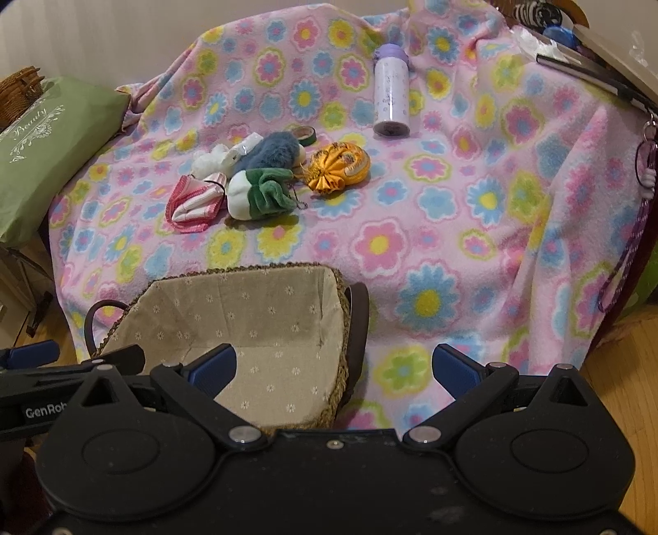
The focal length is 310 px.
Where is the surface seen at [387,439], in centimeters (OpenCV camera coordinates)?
(1.0, 3.4, 5.5)

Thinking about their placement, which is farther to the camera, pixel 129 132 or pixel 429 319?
pixel 129 132

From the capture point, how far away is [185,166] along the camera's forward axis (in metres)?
0.518

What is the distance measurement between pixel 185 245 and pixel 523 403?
0.370 m

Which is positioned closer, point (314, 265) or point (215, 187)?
point (314, 265)

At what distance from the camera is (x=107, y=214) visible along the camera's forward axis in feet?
1.401

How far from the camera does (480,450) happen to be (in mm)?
48

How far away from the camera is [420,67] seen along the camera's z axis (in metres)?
0.460

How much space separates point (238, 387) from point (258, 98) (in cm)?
50.1

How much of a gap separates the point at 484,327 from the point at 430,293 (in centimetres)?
6.9

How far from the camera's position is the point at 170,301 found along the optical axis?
32.8 centimetres

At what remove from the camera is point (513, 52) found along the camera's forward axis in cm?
26.9

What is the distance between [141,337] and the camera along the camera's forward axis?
0.281 metres

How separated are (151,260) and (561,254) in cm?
44.4

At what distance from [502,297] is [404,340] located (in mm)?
110

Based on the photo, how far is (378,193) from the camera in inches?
14.37

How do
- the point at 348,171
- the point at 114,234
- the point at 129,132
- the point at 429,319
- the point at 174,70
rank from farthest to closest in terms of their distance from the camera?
the point at 129,132 > the point at 174,70 > the point at 114,234 > the point at 348,171 > the point at 429,319

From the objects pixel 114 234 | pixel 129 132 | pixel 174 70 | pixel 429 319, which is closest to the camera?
pixel 429 319

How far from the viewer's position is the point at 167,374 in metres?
0.075

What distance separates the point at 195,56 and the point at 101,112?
0.826 feet

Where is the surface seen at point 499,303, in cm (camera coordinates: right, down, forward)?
(16.2, 3.1, 27.7)

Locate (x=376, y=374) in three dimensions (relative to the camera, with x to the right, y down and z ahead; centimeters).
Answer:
(3.8, 9.7, 28.1)

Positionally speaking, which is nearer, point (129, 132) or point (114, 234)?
point (114, 234)
